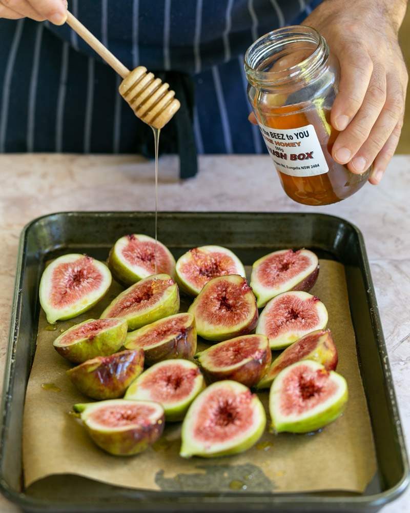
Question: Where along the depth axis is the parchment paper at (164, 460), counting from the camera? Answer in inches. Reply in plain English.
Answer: The depth of the parchment paper at (164, 460) is 27.9 inches.

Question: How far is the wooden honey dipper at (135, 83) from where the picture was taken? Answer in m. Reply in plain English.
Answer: The wooden honey dipper at (135, 83) sits 0.790 metres from the camera.

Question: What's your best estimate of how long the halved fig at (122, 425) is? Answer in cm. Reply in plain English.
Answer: End to end, the halved fig at (122, 425) spans about 5.6 centimetres.

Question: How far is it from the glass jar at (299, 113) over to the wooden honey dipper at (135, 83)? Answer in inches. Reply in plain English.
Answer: The 3D distance between the glass jar at (299, 113) and the wooden honey dipper at (135, 83) comes to 5.0 inches.

